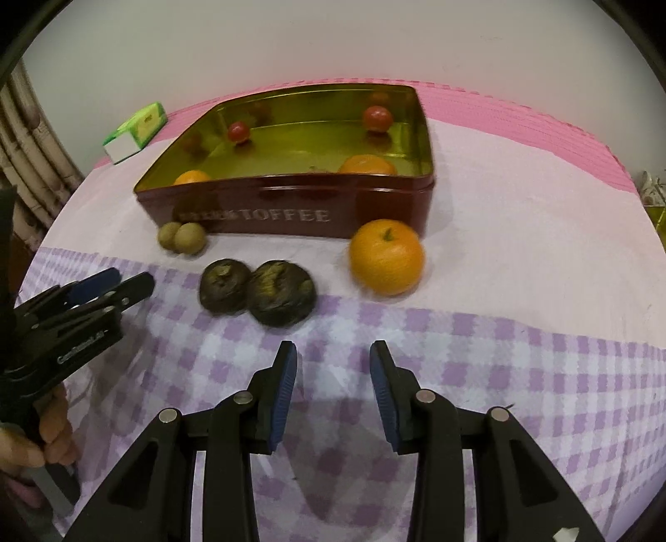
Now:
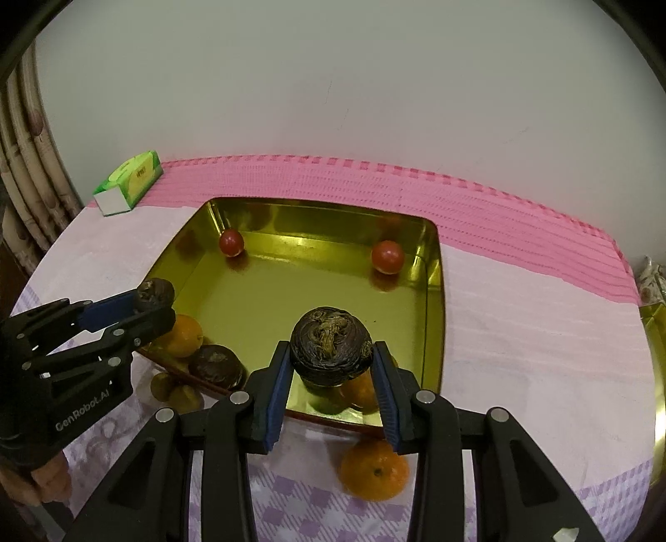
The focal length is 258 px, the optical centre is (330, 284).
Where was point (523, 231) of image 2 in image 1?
[509, 120]
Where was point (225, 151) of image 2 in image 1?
[226, 90]
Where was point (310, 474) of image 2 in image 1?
[316, 288]
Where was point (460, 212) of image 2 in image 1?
[446, 104]
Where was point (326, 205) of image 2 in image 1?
[319, 90]
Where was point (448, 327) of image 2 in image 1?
[442, 167]
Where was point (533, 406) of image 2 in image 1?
[546, 238]
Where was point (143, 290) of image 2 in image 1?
moved
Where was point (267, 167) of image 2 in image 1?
hidden
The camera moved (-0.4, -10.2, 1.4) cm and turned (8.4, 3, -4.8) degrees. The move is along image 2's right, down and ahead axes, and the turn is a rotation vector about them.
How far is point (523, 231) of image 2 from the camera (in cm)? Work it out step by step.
Match in image 1: (509, 120)
Lens distortion: too large to triangulate
Depth ≈ 27.5 cm
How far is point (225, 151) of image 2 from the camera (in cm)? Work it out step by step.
Match in image 1: (226, 90)
Lens distortion: too large to triangulate
Depth ≈ 41.5 cm
